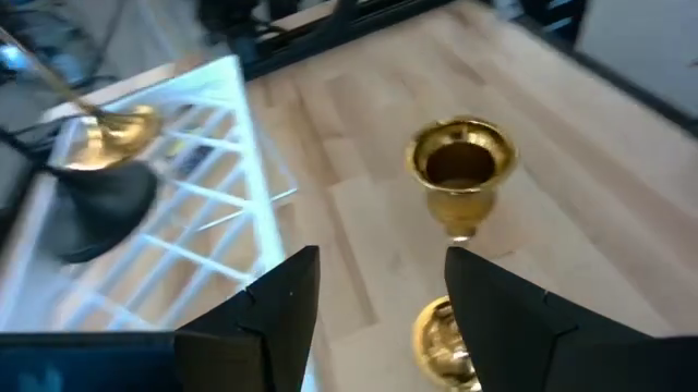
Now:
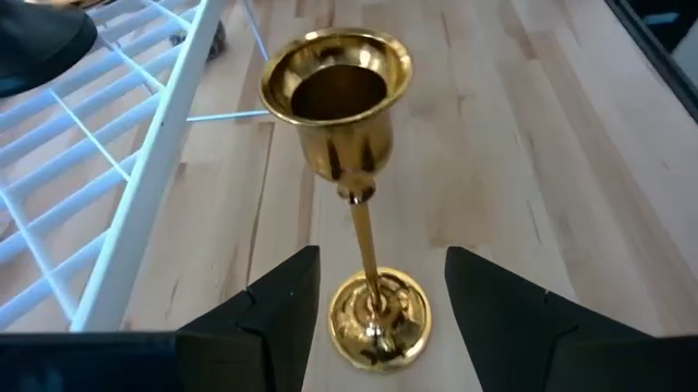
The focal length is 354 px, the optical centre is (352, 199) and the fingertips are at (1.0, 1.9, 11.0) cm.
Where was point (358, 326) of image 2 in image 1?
[447, 351]
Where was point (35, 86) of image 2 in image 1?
[123, 237]
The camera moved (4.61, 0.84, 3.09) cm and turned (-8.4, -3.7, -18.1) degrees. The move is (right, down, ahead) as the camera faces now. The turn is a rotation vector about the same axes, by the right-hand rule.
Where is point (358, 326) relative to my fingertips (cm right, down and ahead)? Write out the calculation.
In image 1: (447, 351)
Lens distortion: small
Corrected for the turn = (447, 351) rotated by (8.4, 3.7, 18.1) degrees = (423, 319)
Disparity in x = 423 - 358 = 65 px
Pixels from centre = 423 - 352 = 71 px
Depth = (focal length * move right - pixels from centre * move ahead) / disparity = (354 * 4.61 - 71 * 3.09) / 65 = (1631.94 - 219.39) / 65 = 1412.55 / 65 = 21.7 cm
Right of the camera = (x - centre x) * depth / focal length = (358 - 352) * 21.7 / 354 = 0.4 cm
Down from the camera = (y - centre y) * depth / focal length = (326 - 199) * 21.7 / 354 = 7.8 cm
Offset = (right, down, depth) - fingertips = (0.4, 7.8, 21.7) - (1.0, 1.9, 11.0) = (-0.6, 5.9, 10.7) cm
Between the fingers? no
